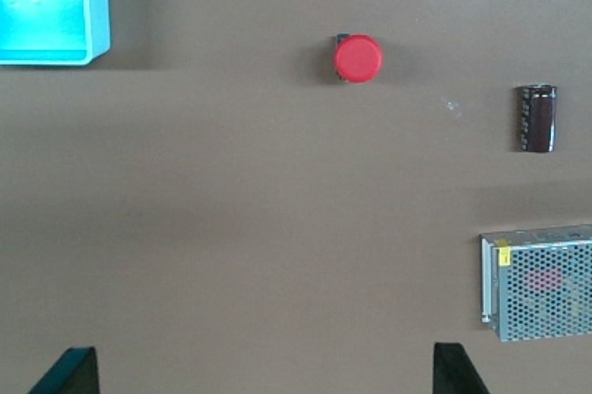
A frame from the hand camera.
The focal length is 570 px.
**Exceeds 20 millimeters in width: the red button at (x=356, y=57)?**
yep

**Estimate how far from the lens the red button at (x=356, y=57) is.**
45 centimeters

